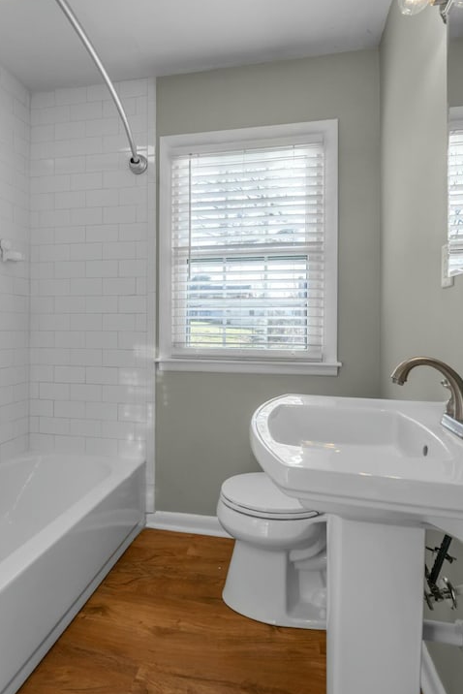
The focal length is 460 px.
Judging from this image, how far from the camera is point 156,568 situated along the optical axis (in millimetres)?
2136

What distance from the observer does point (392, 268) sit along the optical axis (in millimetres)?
2079

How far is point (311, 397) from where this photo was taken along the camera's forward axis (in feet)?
4.81

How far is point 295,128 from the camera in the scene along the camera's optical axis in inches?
94.1

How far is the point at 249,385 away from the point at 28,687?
1.53 metres

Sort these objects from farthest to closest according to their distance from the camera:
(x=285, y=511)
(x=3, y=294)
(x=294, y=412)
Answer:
(x=3, y=294) > (x=285, y=511) > (x=294, y=412)

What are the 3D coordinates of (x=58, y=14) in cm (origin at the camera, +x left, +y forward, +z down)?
(78, 204, -149)

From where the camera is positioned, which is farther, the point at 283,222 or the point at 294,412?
the point at 283,222

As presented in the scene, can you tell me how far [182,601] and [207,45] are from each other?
2560 millimetres

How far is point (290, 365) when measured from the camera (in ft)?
7.91

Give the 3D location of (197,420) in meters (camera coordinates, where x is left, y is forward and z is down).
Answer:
(0.19, 2.52, 0.40)

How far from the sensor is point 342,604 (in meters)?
0.88

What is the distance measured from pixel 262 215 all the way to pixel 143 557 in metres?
1.82

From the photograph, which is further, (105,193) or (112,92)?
(105,193)

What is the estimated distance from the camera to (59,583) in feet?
5.36

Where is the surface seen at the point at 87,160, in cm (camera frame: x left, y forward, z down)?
(83, 261, -107)

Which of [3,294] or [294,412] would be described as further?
[3,294]

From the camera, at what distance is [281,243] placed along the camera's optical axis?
8.03 feet

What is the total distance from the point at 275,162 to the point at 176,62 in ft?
2.40

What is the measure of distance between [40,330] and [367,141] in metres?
2.08

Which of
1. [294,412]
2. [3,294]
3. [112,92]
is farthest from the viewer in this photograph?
[3,294]

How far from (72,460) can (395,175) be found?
216 cm

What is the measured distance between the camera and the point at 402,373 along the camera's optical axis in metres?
1.09
